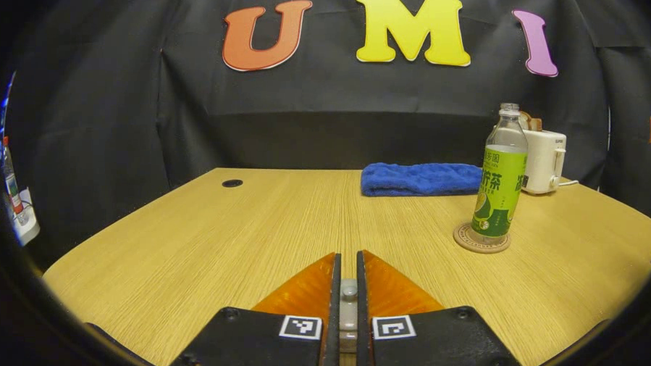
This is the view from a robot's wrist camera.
Does the camera see the spot at x=298, y=109 at a greater distance than the spot at x=504, y=211? (Y/N)
Y

Which one is closer to the lens, the spot at x=180, y=131 or the spot at x=494, y=79, in this image?
The spot at x=494, y=79.

please estimate depth for the spot at x=371, y=26
That's 490 millimetres.

Depth reading at the spot at x=332, y=161?
Its depth is about 630 millimetres.

Give the 3D distance separating the spot at x=371, y=26 and the spot at x=298, y=109.
My estimate is 340 millimetres.

Camera distance of the spot at x=163, y=115?
The camera is 620 millimetres from the spot at x=163, y=115.

